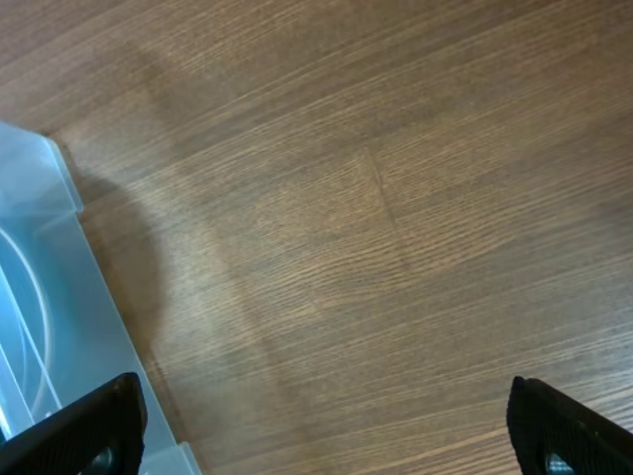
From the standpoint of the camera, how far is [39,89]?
0.363 metres

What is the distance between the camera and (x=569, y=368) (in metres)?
0.289

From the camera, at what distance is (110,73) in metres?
0.349

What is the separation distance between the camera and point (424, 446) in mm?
312

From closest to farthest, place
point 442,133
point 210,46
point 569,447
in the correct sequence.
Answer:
point 569,447 → point 442,133 → point 210,46

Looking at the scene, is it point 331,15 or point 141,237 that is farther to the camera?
point 141,237

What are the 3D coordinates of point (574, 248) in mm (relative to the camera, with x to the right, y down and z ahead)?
(174, 7, 285)

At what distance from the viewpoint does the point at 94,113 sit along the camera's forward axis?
0.354 metres

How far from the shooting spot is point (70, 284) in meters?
0.319

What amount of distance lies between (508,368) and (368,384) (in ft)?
0.325

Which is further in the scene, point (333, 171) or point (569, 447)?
point (333, 171)

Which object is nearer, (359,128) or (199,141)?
(359,128)

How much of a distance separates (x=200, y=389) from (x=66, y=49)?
0.292 m

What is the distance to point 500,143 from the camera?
0.956 feet

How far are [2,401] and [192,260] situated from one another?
149 mm

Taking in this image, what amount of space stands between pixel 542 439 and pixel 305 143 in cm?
26.8

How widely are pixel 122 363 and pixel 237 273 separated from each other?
4.27 inches

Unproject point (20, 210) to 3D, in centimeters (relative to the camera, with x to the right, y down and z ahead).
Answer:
(-19.8, -1.8, 30.1)

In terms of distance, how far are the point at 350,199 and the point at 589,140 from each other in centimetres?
16.5

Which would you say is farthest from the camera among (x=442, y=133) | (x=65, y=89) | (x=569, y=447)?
(x=65, y=89)

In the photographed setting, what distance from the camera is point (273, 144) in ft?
1.065

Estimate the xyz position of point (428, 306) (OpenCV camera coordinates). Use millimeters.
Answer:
(80, 49, 307)

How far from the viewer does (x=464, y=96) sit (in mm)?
295
